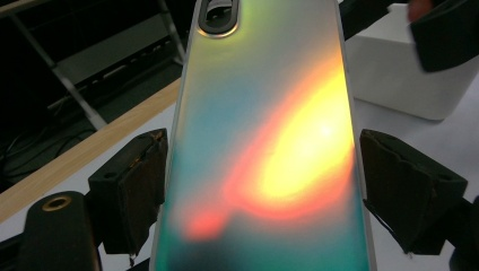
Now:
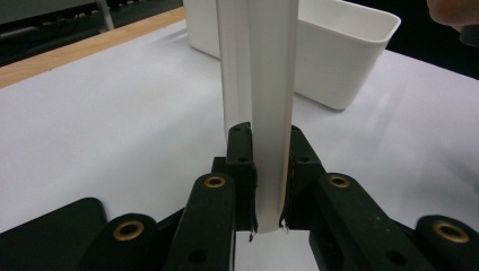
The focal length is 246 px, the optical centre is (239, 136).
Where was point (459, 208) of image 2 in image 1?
out of view
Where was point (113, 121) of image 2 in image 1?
hidden
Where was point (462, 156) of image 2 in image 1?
out of view
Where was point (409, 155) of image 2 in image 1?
out of view
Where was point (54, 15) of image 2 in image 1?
[139, 52]
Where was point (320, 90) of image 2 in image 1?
[413, 103]
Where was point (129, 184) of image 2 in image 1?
hidden
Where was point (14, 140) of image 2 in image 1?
hidden
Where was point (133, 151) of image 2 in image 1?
hidden
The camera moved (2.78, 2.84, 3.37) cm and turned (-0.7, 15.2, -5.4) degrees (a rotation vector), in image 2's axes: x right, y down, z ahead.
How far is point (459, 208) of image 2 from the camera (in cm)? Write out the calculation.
In image 1: out of view, so can't triangulate
Depth by eye: about 22.1 cm
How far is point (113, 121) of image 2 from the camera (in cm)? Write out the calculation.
In image 1: hidden, so can't triangulate
Depth by eye: about 27.2 cm
